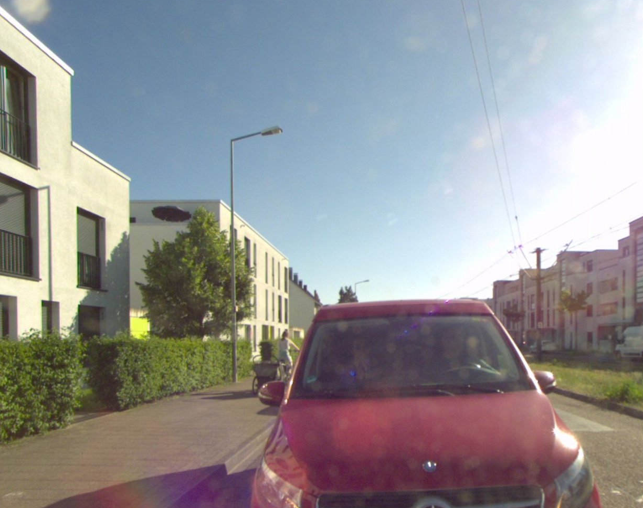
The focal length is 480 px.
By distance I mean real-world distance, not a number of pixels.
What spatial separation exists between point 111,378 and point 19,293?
14.9ft

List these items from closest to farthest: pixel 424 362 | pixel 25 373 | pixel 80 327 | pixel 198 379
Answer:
pixel 424 362
pixel 25 373
pixel 198 379
pixel 80 327

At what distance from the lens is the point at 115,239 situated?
17.2 metres

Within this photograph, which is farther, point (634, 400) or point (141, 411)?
point (141, 411)

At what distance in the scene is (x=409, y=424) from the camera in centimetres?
253

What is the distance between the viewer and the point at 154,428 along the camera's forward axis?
8.61m

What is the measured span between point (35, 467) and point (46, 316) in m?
8.70

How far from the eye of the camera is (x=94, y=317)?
52.7ft

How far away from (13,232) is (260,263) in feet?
74.8

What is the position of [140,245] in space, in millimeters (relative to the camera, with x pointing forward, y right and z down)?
(24880, -8376, -178)

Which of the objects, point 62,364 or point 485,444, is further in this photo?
point 62,364

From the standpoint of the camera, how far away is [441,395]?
3.79 m

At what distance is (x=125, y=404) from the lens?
1004 cm

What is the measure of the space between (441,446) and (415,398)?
89 cm

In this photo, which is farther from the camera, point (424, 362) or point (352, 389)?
point (424, 362)

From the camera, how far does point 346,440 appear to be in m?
2.48

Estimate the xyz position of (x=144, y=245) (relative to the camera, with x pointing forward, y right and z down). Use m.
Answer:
(24.86, -8.23, -0.16)

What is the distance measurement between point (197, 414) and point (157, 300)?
7382 mm

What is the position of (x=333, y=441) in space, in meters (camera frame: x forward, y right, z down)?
(2.51, 0.07, 1.03)

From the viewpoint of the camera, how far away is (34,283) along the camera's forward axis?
529 inches

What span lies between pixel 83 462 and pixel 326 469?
543cm

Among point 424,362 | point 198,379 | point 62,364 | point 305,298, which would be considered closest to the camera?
point 424,362

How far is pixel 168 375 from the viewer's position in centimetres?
1199
